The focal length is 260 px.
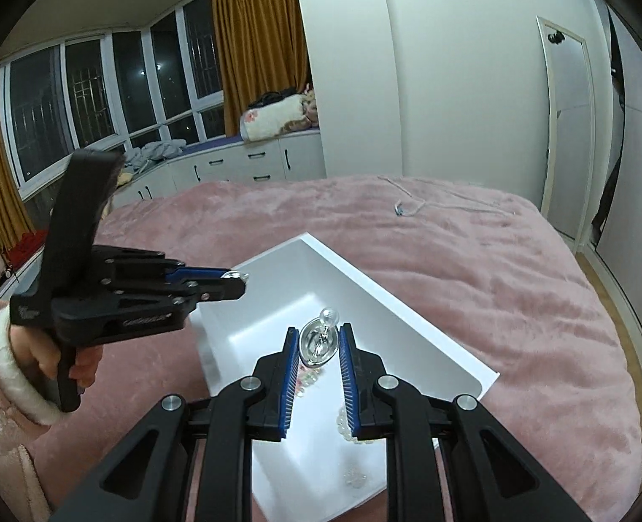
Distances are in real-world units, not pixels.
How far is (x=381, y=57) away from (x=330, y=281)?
1.079 metres

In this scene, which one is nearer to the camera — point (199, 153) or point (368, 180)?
point (368, 180)

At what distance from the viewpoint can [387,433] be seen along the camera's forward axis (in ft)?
0.214

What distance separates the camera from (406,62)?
85.3 centimetres

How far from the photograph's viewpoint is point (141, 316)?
113 millimetres

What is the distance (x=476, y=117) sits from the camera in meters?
0.922

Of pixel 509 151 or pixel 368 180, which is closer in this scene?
pixel 368 180

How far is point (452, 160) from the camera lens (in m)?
1.086

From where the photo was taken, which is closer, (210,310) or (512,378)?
(512,378)

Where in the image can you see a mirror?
[569,126]

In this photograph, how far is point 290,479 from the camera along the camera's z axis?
18.3 cm

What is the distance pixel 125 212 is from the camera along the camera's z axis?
0.885 m

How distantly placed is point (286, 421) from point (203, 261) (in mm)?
474

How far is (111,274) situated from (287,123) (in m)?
1.521

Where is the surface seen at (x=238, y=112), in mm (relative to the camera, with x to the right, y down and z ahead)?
(-710, -1288, 1894)

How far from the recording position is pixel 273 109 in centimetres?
138.8

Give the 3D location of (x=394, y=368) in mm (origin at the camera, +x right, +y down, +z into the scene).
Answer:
(80, 116, 255)

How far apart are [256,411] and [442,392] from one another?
0.615 feet
